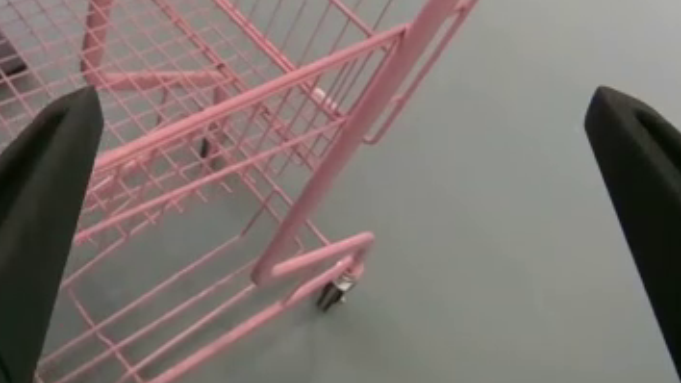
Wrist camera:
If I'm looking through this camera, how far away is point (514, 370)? 116.7 cm
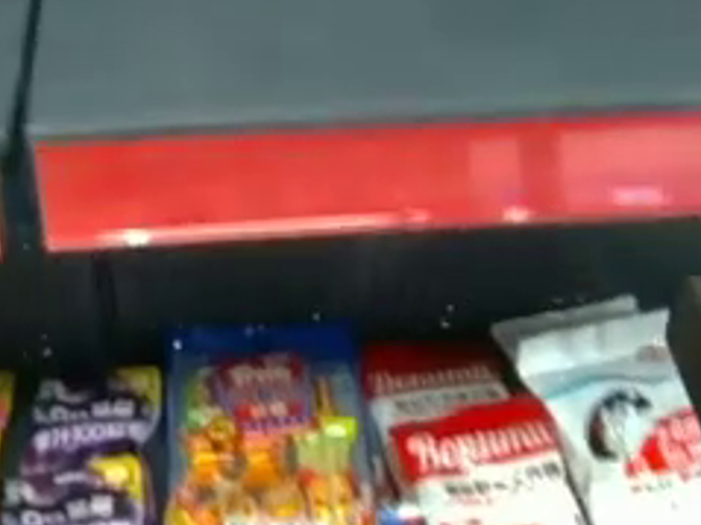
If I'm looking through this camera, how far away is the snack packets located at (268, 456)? 70.3 cm
